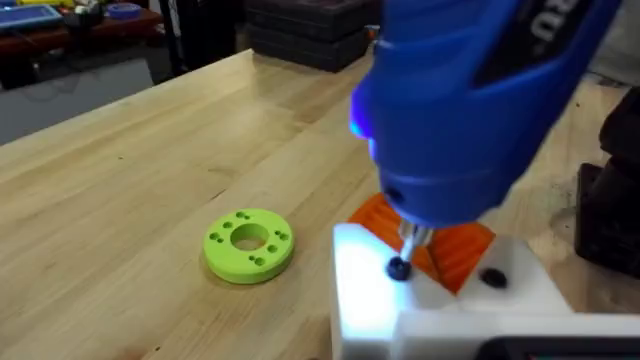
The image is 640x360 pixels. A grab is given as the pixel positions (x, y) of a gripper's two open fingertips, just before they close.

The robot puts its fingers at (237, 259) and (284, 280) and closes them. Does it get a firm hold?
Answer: No

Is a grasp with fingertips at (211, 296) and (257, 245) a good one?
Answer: Yes

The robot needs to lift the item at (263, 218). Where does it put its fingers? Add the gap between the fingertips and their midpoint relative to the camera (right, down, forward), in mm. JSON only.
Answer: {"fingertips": [[252, 248], [302, 242]], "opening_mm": 52, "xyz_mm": [-41, 64, 379]}

